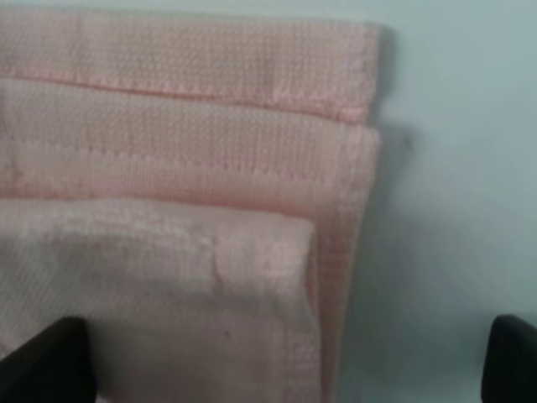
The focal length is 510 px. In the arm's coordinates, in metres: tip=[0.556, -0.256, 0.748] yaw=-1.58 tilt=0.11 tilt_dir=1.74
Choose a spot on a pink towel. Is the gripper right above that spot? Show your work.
Pink towel: at (97, 125)
Going straight down, the gripper lands at: (281, 331)
Error right in the picture ≈ -0.045 m
Error up in the picture ≈ 0.044 m
Picture right, in the arm's axes = (cos(yaw), sin(yaw)) = (cos(-1.58), sin(-1.58)) = (-0.009, -1.000)
Picture up, in the arm's axes = (-sin(yaw), cos(yaw)) = (1.000, -0.009)
Move = error right * picture right + error up * picture up = -0.045 * (-0.009, -1.000) + 0.044 * (1.000, -0.009) = (0.044, 0.045) m
New position = tip + move = (0.556, -0.256) + (0.044, 0.045) = (0.600, -0.211) m
Distance to move = sqrt(0.044^2 + 0.045^2) = 0.063 m
Lined up (within 0.02 m)? 0.063 >= 0.02, so no
